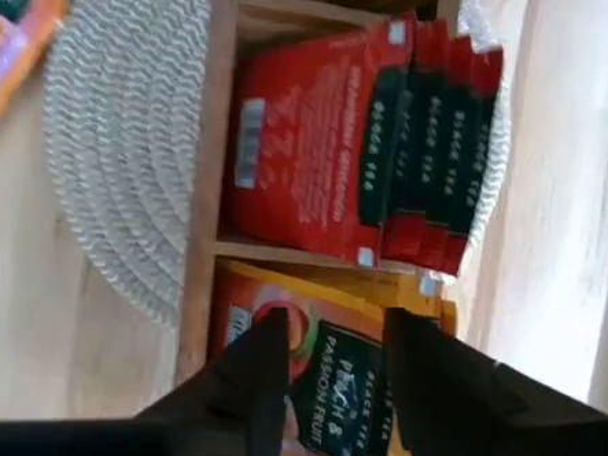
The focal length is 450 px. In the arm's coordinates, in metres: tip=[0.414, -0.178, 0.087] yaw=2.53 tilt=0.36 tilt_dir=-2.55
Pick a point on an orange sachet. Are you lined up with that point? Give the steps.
Orange sachet: at (335, 385)
Where the gripper would land: (324, 305)
Error right in the picture ≈ 0.003 m
Error up in the picture ≈ -0.025 m
Picture right, in the arm's axes = (cos(yaw), sin(yaw)) = (cos(2.53), sin(2.53)) = (-0.819, 0.574)
Picture up, in the arm's axes = (-sin(yaw), cos(yaw)) = (-0.574, -0.819)
Move = error right · picture right + error up · picture up = 0.003 · (-0.819, 0.574) + (-0.025) · (-0.574, -0.819) = (0.012, 0.022) m
New position = tip + move = (0.414, -0.178) + (0.012, 0.022) = (0.426, -0.156) m
Distance to move = √(0.012² + 0.022²) = 0.025 m
Lined up (within 0.02 m)? 0.025 ≥ 0.02, so no
